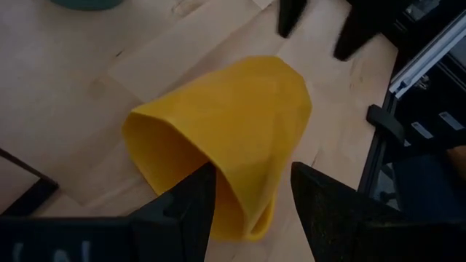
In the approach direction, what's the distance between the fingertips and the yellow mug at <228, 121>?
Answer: Around 0.8 centimeters forward.
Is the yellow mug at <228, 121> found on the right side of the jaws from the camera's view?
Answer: no
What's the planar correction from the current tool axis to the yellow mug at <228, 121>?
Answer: Shift 1.3 centimeters left and 2.3 centimeters up.
